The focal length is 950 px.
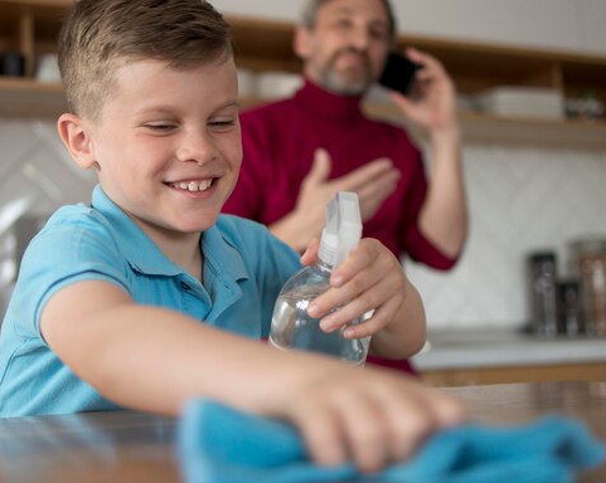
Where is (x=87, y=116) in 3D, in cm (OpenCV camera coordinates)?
(-23, -14, 103)

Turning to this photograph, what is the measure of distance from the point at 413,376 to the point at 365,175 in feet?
1.58

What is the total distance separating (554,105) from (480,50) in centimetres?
30

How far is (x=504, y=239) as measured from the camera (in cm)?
325

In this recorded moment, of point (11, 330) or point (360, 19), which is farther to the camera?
point (360, 19)

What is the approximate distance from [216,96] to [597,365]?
6.64 ft

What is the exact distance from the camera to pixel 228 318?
1053 millimetres

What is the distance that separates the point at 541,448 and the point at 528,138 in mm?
2942

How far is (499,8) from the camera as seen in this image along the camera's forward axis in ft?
9.91

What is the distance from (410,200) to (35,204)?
105cm

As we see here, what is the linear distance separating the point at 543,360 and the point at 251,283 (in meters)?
1.64

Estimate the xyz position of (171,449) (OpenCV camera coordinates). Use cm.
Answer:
(-7, 11, 52)

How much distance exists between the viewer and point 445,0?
2.92 metres

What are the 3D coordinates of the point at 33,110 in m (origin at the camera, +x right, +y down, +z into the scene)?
(-0.73, -0.36, 2.55)

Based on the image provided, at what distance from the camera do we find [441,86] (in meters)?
2.31

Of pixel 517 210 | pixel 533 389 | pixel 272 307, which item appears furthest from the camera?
pixel 517 210

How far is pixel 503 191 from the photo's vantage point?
3.27m

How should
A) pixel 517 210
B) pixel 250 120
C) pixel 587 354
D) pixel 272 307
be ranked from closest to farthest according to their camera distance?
pixel 272 307
pixel 250 120
pixel 587 354
pixel 517 210

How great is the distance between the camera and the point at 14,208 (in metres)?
2.58

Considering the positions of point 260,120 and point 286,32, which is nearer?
point 260,120

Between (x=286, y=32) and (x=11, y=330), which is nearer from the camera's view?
(x=11, y=330)

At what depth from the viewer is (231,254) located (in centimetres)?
110

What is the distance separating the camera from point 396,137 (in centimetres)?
231
